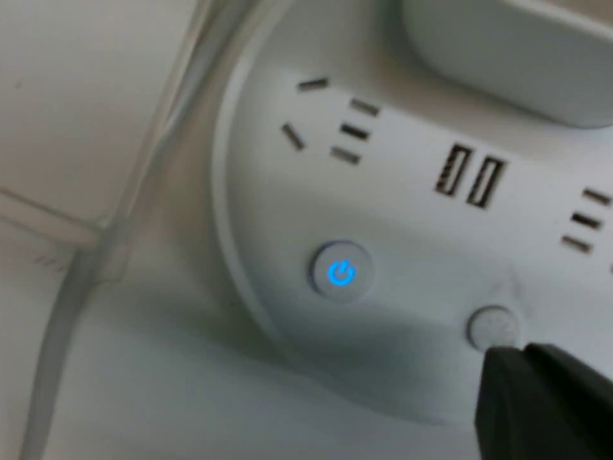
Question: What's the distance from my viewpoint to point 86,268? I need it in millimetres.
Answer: 178mm

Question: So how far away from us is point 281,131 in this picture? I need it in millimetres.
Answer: 148mm

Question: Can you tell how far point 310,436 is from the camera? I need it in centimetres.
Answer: 18.1cm

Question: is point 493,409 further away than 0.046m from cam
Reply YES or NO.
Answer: YES

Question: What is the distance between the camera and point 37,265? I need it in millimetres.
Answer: 179mm

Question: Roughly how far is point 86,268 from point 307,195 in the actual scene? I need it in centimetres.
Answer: 7.6cm

